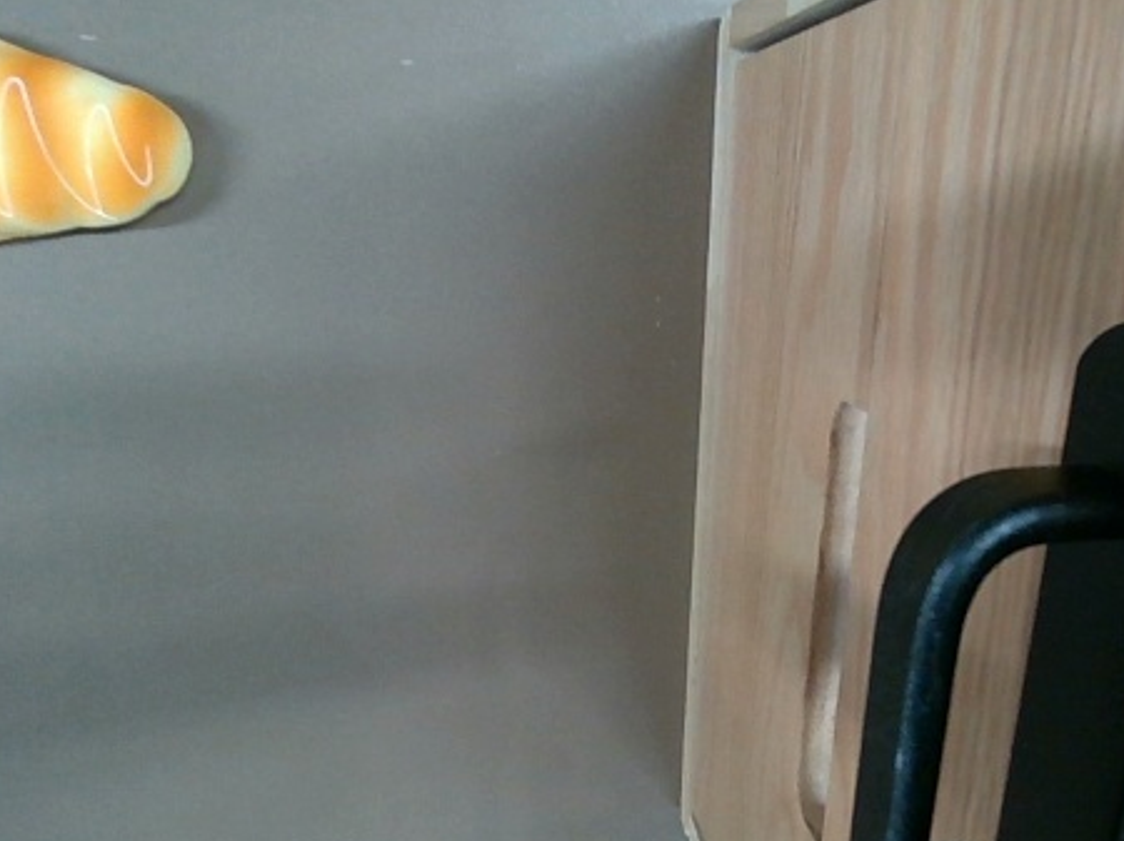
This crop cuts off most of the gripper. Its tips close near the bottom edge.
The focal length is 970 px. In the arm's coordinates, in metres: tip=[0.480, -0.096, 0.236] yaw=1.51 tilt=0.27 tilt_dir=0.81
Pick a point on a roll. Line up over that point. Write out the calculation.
Roll: at (18, 131)
Where the gripper would land: (537, 448)
Offset right in the picture ≈ -0.144 m
Offset up in the picture ≈ 0.115 m
Picture right, in the arm's axes = (cos(yaw), sin(yaw)) = (cos(1.51), sin(1.51)) = (0.061, 0.998)
Picture up, in the arm's axes = (-sin(yaw), cos(yaw)) = (-0.998, 0.061)
Move = offset right × picture right + offset up × picture up = -0.144 × (0.061, 0.998) + 0.115 × (-0.998, 0.061) = (-0.124, -0.137) m
New position = tip + move = (0.480, -0.096) + (-0.124, -0.137) = (0.356, -0.233) m
Length of the move = √((-0.124)² + (-0.137)²) = 0.185 m
Lined up before the move (within 0.02 m)? 0.185 ≥ 0.02, so no
